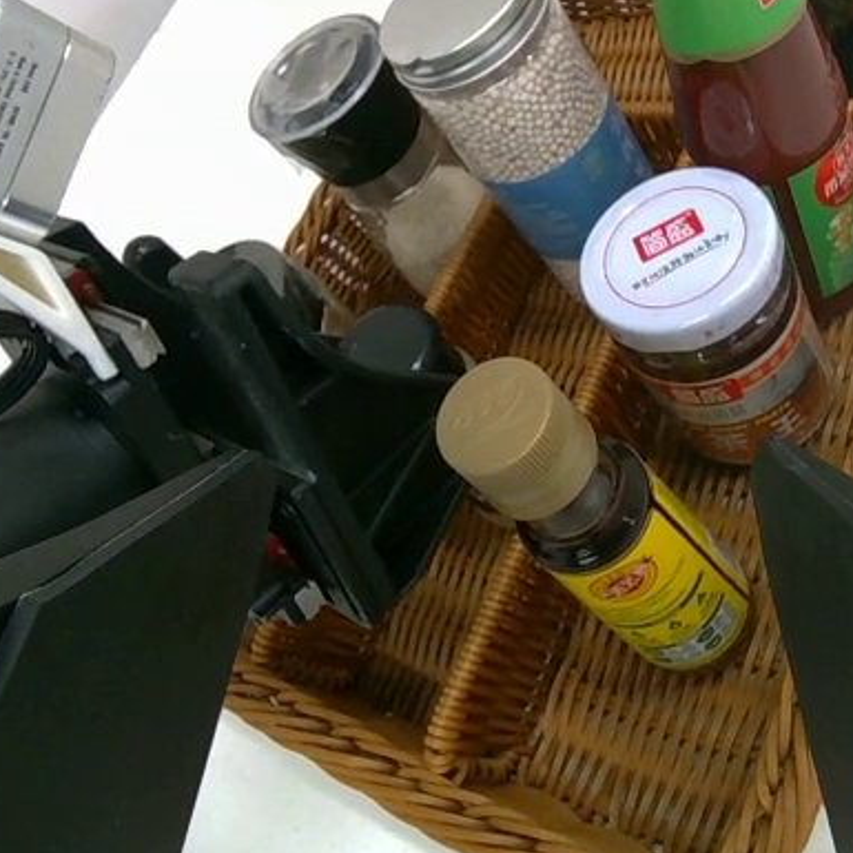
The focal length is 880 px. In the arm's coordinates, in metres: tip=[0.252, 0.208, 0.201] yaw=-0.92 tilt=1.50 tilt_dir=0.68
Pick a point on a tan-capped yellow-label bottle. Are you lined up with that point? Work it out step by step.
Tan-capped yellow-label bottle: at (590, 510)
Going straight down, the gripper lands at: (770, 695)
Gap right in the image ≈ -0.009 m
Gap up in the image ≈ 0.016 m
Image right, in the arm's axes = (cos(yaw), sin(yaw)) = (cos(-0.92), sin(-0.92)) = (0.606, -0.796)
Image up, in the arm's axes = (-sin(yaw), cos(yaw)) = (0.796, 0.606)
Move = gap right × image right + gap up × image up = -0.009 × (0.606, -0.796) + 0.016 × (0.796, 0.606) = (0.007, 0.017) m
New position = tip + move = (0.252, 0.208) + (0.007, 0.017) = (0.259, 0.225) m
Distance to move = √(0.007² + 0.017²) = 0.018 m
Lined up (within 0.02 m)? 0.018 < 0.02, so yes
